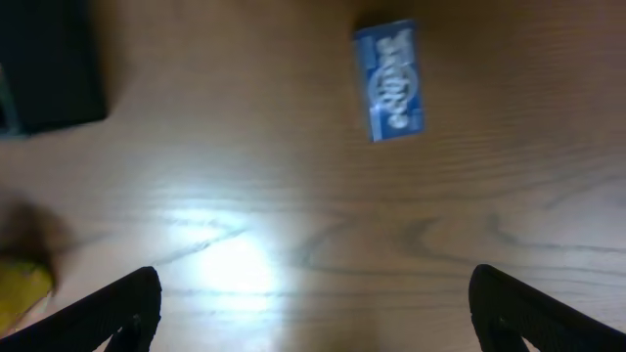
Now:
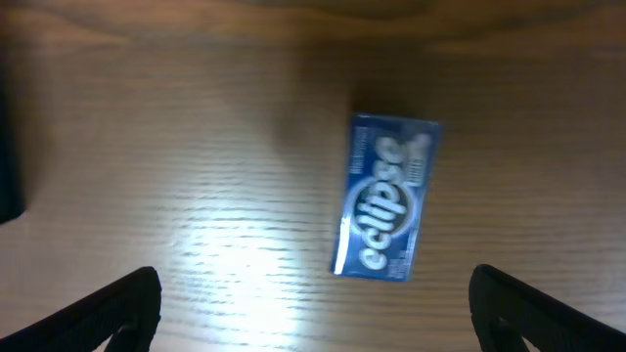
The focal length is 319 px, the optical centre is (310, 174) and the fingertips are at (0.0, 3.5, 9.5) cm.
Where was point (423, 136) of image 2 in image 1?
[404, 30]
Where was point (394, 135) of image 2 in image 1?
[386, 35]
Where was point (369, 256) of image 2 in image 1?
[394, 120]
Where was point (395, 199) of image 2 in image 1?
[401, 76]
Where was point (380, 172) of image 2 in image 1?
[385, 62]
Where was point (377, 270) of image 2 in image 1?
[402, 128]
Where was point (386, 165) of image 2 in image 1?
[388, 56]
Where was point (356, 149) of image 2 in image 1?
[365, 52]
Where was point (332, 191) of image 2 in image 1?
[350, 87]
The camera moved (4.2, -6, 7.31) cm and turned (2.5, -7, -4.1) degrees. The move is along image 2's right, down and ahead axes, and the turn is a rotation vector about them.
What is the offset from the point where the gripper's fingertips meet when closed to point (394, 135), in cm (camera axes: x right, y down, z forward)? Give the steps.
Match in image 1: (386, 35)
Lens distortion: small
With the camera's turn undone = (386, 35) rotated by (-2.5, 7, 4.1) degrees = (436, 53)
Parallax in y = 53 - 135 = -82 px
Pixels from centre = 53 - 174 = -121 px
Depth = (focal length * move down - pixels from centre * move ahead) / parallax = (319 * (-6) - (-121) * 7.31) / (-82) = (-1914 - (-884.51)) / (-82) = -1029.49 / (-82) = 12.6 cm
Right of the camera = (x - centre x) * depth / focal length = (394 - 310) * 12.6 / 319 = 3.3 cm
Down from the camera = (y - centre y) * depth / focal length = (135 - 174) * 12.6 / 319 = -1.5 cm
Offset = (right, down, depth) - fingertips = (3.3, -1.5, 12.6) - (0.0, 3.5, 9.5) = (3.3, -5.0, 3.1) cm
Would the fingertips close on that exact spot? no
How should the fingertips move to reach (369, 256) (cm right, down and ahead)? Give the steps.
Match in image 1: (394, 120)
Lens distortion: small
With the camera's turn undone = (394, 120) rotated by (-2.5, 7, 4.1) degrees = (440, 140)
Parallax in y = 140 - 256 = -116 px
Pixels from centre = 140 - 174 = -34 px
Depth = (focal length * move down - pixels from centre * move ahead) / parallax = (319 * (-6) - (-34) * 7.31) / (-116) = (-1914 - (-248.54)) / (-116) = -1665.46 / (-116) = 14.4 cm
Right of the camera = (x - centre x) * depth / focal length = (369 - 310) * 14.4 / 319 = 2.7 cm
Down from the camera = (y - centre y) * depth / focal length = (256 - 174) * 14.4 / 319 = 3.7 cm
Offset = (right, down, depth) - fingertips = (2.7, 3.7, 14.4) - (0.0, 3.5, 9.5) = (2.7, 0.2, 4.9) cm
Would the fingertips close on that exact spot? no
